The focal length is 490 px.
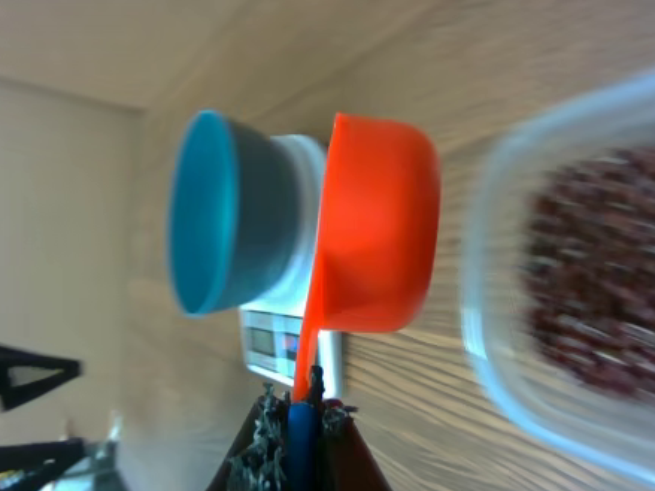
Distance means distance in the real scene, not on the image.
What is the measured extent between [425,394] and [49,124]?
0.977 metres

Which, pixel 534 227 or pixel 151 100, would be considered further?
pixel 151 100

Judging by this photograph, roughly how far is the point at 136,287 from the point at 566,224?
0.969 m

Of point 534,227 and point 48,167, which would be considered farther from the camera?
point 48,167

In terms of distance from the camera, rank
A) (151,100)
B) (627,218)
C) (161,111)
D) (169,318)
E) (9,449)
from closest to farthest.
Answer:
1. (627,218)
2. (9,449)
3. (169,318)
4. (161,111)
5. (151,100)

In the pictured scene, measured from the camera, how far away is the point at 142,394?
36.16 inches

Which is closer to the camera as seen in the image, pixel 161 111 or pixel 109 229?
pixel 161 111

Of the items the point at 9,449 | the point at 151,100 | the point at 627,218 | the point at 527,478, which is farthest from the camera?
the point at 151,100

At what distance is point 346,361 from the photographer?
37.9 centimetres

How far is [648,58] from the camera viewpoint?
0.213 metres

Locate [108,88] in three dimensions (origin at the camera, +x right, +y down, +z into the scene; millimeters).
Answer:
(-445, -318, 964)

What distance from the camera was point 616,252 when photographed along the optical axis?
181mm

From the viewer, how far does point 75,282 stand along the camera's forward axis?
102.7 centimetres

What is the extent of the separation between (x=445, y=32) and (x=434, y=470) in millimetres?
278

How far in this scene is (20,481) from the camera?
0.341m

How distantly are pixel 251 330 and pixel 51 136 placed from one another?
76.2 cm

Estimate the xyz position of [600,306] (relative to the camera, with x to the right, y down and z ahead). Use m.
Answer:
(0.102, 0.023, 0.183)

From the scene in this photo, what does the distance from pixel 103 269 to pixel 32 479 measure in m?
0.785

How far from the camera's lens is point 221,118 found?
13.94 inches

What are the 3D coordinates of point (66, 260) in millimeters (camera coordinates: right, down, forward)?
(-557, 32, 1012)

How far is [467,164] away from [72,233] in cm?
96.1

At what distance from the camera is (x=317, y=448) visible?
0.251 feet

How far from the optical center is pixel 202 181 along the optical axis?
1.516 feet
